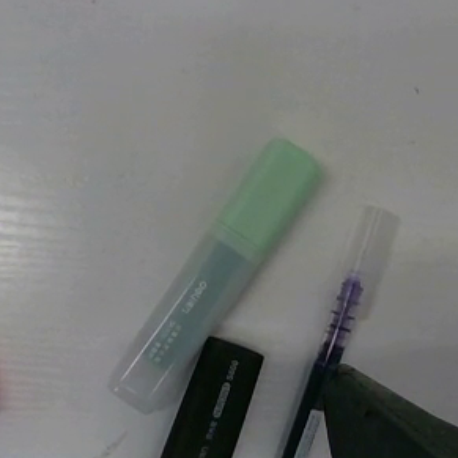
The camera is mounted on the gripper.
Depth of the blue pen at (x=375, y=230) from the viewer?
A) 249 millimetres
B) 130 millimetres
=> A)
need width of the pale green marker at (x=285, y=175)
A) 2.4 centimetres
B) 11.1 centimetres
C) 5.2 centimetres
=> A)
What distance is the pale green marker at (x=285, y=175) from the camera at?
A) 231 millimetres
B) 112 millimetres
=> A)
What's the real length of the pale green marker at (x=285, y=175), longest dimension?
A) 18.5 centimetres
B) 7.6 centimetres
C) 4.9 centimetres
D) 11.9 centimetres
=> D)
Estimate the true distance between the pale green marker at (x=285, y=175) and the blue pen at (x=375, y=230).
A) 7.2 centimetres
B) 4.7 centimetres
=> B)
